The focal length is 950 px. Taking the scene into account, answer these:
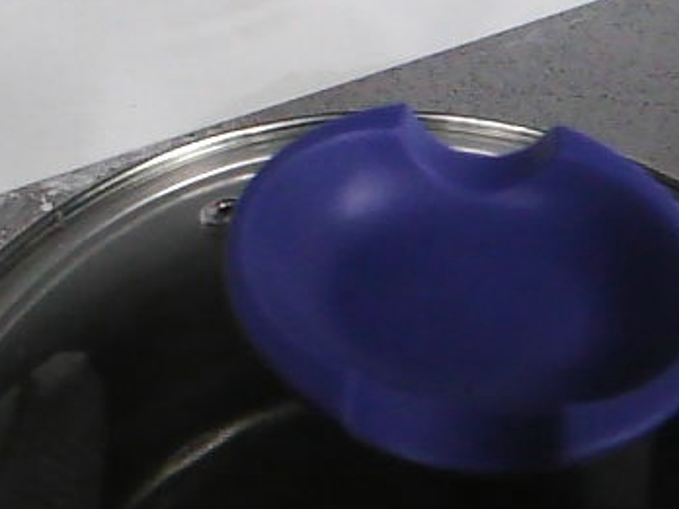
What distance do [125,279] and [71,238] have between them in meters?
0.014

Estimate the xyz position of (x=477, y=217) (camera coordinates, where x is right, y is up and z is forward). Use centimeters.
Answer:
(2.0, 0.5, 13.8)

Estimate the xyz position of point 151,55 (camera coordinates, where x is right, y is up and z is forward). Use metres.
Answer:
(-0.081, 0.086, 0.410)

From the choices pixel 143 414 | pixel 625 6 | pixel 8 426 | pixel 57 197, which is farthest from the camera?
pixel 625 6

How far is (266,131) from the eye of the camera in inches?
8.47

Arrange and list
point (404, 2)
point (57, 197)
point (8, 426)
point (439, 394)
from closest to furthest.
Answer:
point (8, 426)
point (439, 394)
point (57, 197)
point (404, 2)

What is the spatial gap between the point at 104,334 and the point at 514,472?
11.2cm

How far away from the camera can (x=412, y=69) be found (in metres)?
0.489

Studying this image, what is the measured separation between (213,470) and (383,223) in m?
0.113

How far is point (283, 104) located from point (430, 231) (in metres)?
0.340

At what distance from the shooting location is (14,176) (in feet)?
1.360

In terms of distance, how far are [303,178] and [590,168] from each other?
1.62 inches

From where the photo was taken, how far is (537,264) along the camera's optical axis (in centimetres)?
13.3

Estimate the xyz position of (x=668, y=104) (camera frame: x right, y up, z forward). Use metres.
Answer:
(0.165, 0.075, 0.470)

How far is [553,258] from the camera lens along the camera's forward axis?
0.435 ft

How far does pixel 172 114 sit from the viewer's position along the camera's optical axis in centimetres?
43.6

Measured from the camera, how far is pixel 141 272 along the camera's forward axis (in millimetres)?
200

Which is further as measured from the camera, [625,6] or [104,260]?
[625,6]

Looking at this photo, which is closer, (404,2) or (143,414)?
(143,414)

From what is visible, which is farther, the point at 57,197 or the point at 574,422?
the point at 57,197

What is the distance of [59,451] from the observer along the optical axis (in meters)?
0.097

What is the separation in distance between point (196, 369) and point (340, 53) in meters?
0.279

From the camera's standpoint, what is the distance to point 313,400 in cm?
10.9
